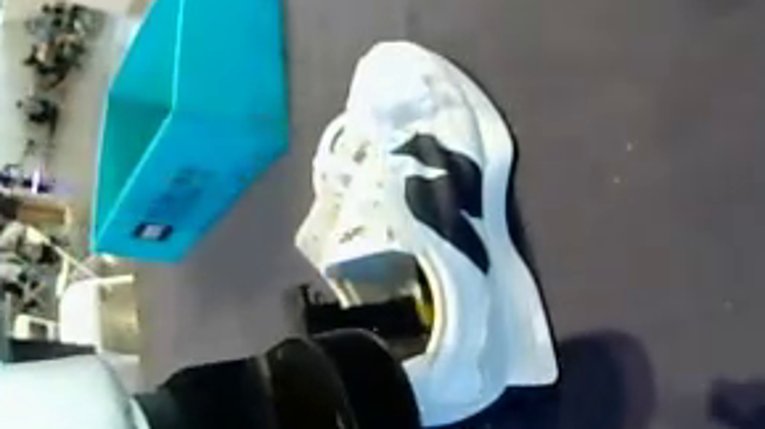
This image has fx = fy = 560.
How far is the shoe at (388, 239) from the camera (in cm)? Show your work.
Real size ≈ 12.8 cm
Opposite edges: (305, 256), (505, 216)
Apparent size = √((505 - 305)² + (256 - 216)²) = 204 px
Depth = focal length · real size / apparent size = 560 · 12.8 / 204 = 35.1 cm
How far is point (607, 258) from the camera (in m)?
0.310
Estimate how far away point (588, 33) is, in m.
0.330
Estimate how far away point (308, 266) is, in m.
0.536
